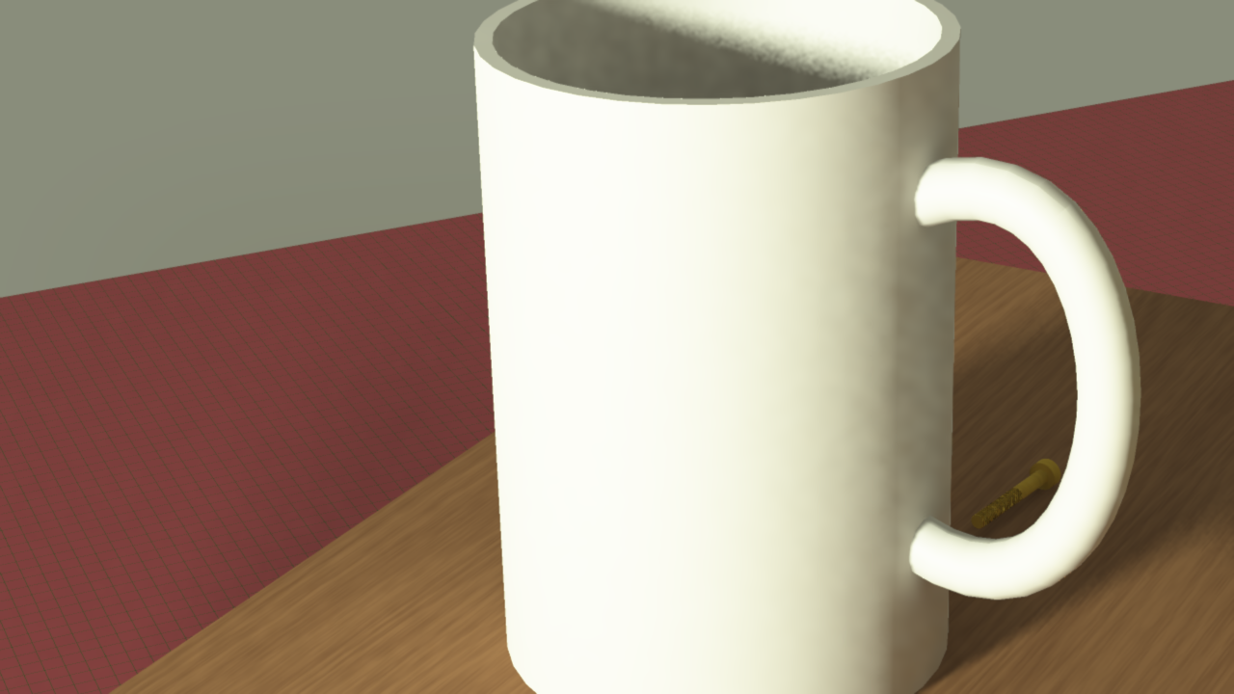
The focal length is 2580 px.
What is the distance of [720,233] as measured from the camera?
393 mm

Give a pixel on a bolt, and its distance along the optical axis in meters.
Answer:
[1036, 479], 0.508 meters

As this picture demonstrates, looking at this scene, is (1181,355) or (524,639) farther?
(1181,355)

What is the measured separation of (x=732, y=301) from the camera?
398 mm

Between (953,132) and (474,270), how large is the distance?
470.0 centimetres

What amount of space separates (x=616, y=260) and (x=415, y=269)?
473.7 centimetres

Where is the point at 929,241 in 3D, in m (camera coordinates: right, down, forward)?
(0.050, -0.017, 0.412)

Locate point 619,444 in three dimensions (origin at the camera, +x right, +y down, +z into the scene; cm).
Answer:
(0.0, 1.6, 41.2)

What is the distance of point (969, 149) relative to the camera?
5672 mm

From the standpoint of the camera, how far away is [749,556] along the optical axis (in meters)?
0.415

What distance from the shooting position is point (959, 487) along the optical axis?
515 millimetres

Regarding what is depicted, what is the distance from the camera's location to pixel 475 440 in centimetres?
437.8

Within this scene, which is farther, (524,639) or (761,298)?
(524,639)

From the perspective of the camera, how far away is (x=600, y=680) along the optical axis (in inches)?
17.02

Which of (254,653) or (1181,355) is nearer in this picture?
(254,653)

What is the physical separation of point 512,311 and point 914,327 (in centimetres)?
6.5

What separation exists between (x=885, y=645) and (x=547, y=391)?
0.237ft

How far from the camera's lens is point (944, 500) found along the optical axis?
44.0 centimetres
